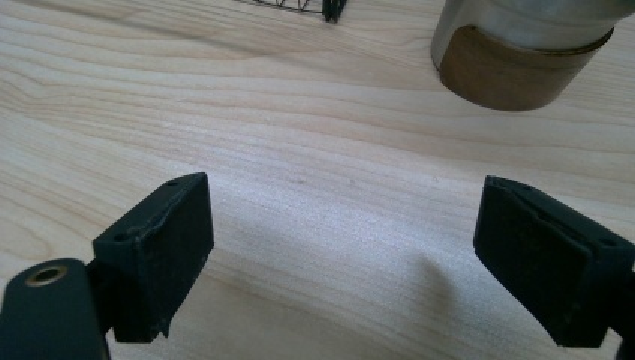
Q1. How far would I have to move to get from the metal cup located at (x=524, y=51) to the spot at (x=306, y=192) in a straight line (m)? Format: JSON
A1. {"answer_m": 0.100}

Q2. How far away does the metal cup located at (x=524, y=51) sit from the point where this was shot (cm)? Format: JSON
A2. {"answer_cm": 12.4}

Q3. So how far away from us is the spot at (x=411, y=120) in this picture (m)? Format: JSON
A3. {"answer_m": 0.145}

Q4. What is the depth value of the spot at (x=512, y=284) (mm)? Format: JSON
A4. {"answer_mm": 79}

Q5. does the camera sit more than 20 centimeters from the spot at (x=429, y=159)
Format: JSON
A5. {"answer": false}

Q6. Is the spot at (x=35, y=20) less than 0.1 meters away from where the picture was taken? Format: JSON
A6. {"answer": false}

